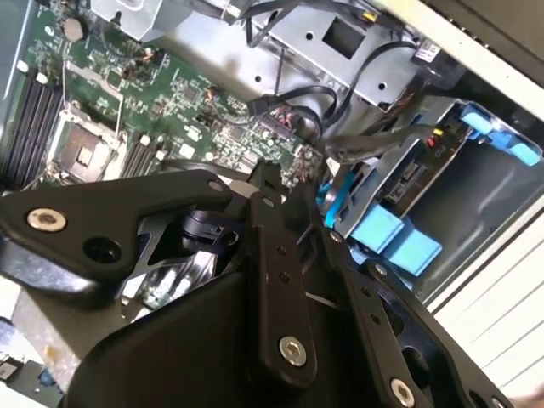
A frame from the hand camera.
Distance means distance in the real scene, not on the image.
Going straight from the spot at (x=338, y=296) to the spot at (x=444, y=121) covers 14 centimetres.
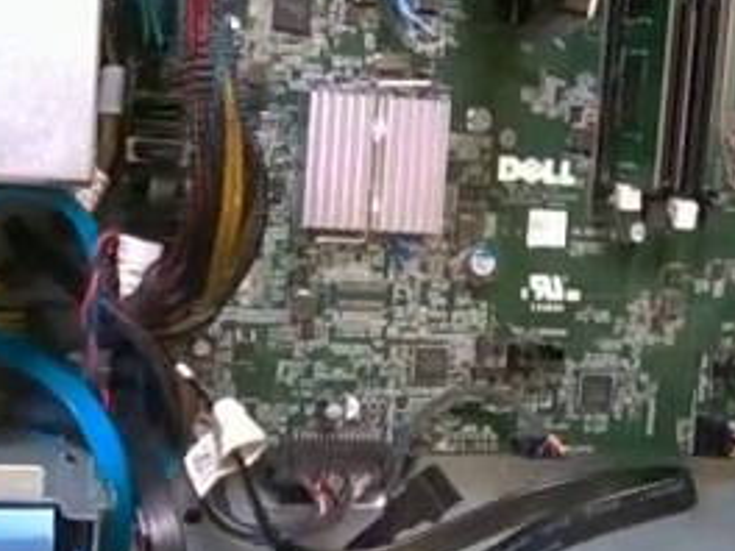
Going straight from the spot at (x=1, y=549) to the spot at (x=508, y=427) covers 21 centimetres.
